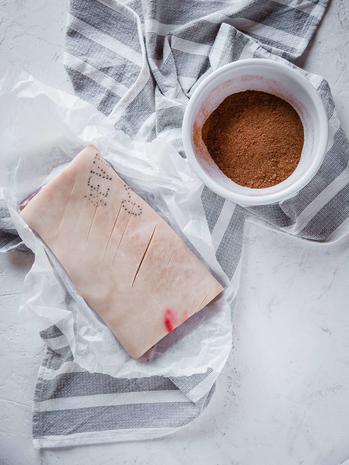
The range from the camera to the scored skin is 0.445 m.
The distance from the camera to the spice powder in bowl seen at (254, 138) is 0.428 m.
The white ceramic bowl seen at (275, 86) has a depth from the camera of 0.435 m.
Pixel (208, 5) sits 0.467 m from the camera.
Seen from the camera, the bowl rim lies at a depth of 0.428 m.
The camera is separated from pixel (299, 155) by 0.434 m.
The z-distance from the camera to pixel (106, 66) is 0.470 m.
